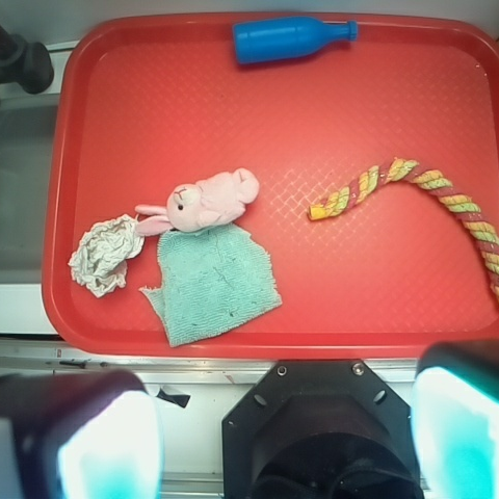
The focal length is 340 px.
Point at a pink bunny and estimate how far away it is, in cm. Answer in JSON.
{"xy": [204, 201], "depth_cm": 25.9}
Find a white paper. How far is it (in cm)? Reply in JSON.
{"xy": [104, 253], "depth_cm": 25.5}
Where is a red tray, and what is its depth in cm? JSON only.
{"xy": [411, 313], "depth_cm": 28.3}
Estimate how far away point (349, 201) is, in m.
0.285
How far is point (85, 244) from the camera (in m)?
0.259
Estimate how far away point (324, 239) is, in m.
0.288
